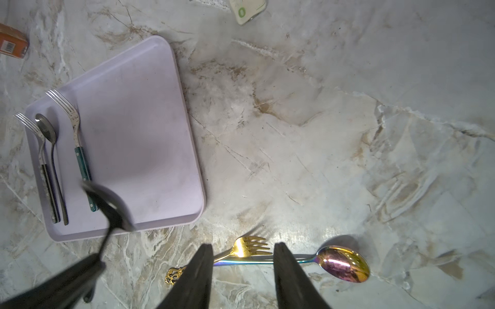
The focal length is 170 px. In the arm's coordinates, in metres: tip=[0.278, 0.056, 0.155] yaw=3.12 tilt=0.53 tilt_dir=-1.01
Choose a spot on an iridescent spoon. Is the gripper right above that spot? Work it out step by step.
Iridescent spoon: pixel (341, 261)
Spot straight below the gripper: (278, 192)
Gap right in the picture ≈ 0.073 m
Gap up in the picture ≈ -0.065 m
Picture right, in the arm's axes = (cos(yaw), sin(yaw)) = (cos(3.12), sin(3.12)) = (-1.000, 0.022)
Picture up, in the arm's axes = (-sin(yaw), cos(yaw)) = (-0.022, -1.000)
Move = gap right * picture right + gap up * picture up = 0.073 * (-1.000, 0.022) + (-0.065) * (-0.022, -1.000) = (-0.072, 0.067) m
Goal = tip + move = (0.278, 0.056) + (-0.072, 0.067) = (0.206, 0.123) m
Distance to move = sqrt((-0.072)^2 + 0.067^2) = 0.098 m
Lined up (within 0.02 m)? 0.098 >= 0.02, so no
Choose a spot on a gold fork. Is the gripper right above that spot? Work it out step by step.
Gold fork: pixel (248, 245)
Spot straight below the gripper: (278, 192)
Gap right in the picture ≈ -0.040 m
Gap up in the picture ≈ -0.075 m
Picture right, in the arm's axes = (cos(yaw), sin(yaw)) = (cos(3.12), sin(3.12)) = (-1.000, 0.022)
Picture up, in the arm's axes = (-sin(yaw), cos(yaw)) = (-0.022, -1.000)
Move = gap right * picture right + gap up * picture up = -0.040 * (-1.000, 0.022) + (-0.075) * (-0.022, -1.000) = (0.042, 0.074) m
Goal = tip + move = (0.278, 0.056) + (0.042, 0.074) = (0.320, 0.130) m
Distance to move = sqrt(0.042^2 + 0.074^2) = 0.085 m
Lined up (within 0.02 m)? 0.085 >= 0.02, so no
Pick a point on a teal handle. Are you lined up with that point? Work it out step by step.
Teal handle: pixel (80, 151)
Spot straight below the gripper: (278, 192)
Gap right in the picture ≈ -0.359 m
Gap up in the picture ≈ 0.045 m
Picture right, in the arm's axes = (cos(yaw), sin(yaw)) = (cos(3.12), sin(3.12)) = (-1.000, 0.022)
Picture up, in the arm's axes = (-sin(yaw), cos(yaw)) = (-0.022, -1.000)
Move = gap right * picture right + gap up * picture up = -0.359 * (-1.000, 0.022) + 0.045 * (-0.022, -1.000) = (0.358, -0.053) m
Goal = tip + move = (0.278, 0.056) + (0.358, -0.053) = (0.636, 0.003) m
Distance to move = sqrt(0.358^2 + (-0.053)^2) = 0.362 m
Lined up (within 0.02 m)? 0.362 >= 0.02, so no
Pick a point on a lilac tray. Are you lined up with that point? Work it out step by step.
Lilac tray: pixel (126, 97)
Spot straight below the gripper: (278, 192)
Gap right in the picture ≈ -0.256 m
Gap up in the picture ≈ 0.134 m
Picture right, in the arm's axes = (cos(yaw), sin(yaw)) = (cos(3.12), sin(3.12)) = (-1.000, 0.022)
Picture up, in the arm's axes = (-sin(yaw), cos(yaw)) = (-0.022, -1.000)
Move = gap right * picture right + gap up * picture up = -0.256 * (-1.000, 0.022) + 0.134 * (-0.022, -1.000) = (0.253, -0.140) m
Goal = tip + move = (0.278, 0.056) + (0.253, -0.140) = (0.531, -0.084) m
Distance to move = sqrt(0.253^2 + (-0.140)^2) = 0.289 m
Lined up (within 0.02 m)? 0.289 >= 0.02, so no
